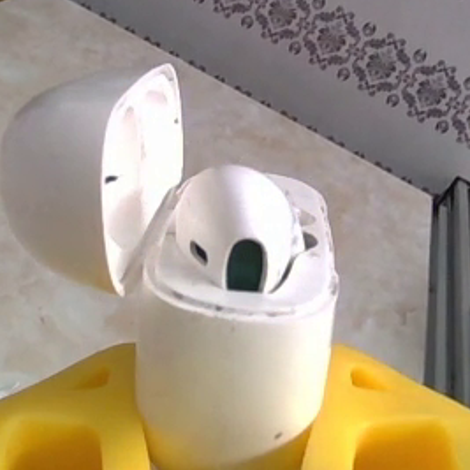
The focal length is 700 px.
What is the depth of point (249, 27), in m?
0.761
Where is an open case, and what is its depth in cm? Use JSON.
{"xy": [233, 326], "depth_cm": 6.4}
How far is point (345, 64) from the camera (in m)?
0.745
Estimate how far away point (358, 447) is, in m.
0.069
